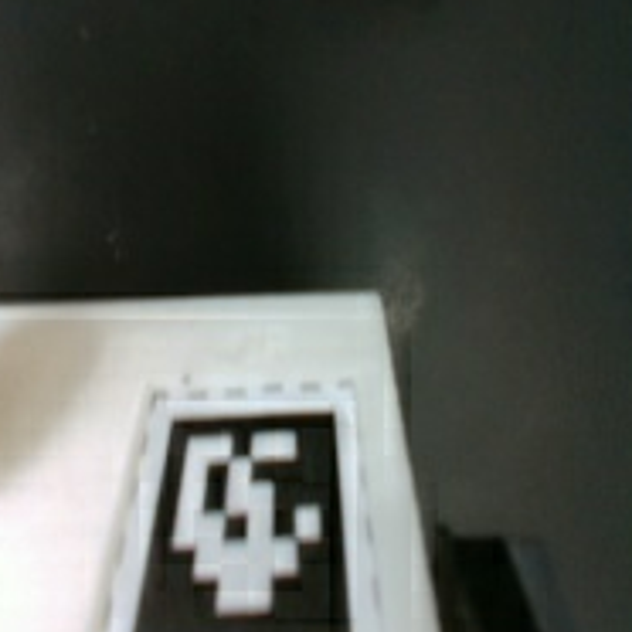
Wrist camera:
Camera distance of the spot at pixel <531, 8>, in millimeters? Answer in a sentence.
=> The spot at pixel <531, 8> appears at a camera distance of 119 mm.
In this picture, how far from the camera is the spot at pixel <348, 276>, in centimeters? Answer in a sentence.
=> The spot at pixel <348, 276> lies at roughly 13.6 cm from the camera.
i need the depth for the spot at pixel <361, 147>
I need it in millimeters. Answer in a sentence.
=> From the lens, the spot at pixel <361, 147> is about 126 mm away.
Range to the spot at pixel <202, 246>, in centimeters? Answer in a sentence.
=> The range from the camera to the spot at pixel <202, 246> is 13.1 cm.
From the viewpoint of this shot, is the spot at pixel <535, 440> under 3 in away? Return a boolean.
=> False
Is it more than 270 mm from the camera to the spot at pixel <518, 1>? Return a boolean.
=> False
